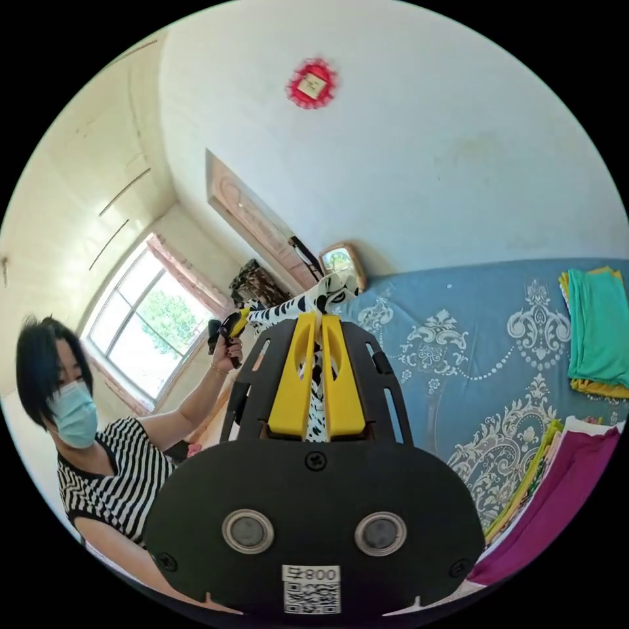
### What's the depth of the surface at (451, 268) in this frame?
0.627 metres

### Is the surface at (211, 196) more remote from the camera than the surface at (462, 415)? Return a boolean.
true

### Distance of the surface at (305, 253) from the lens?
1.336 metres

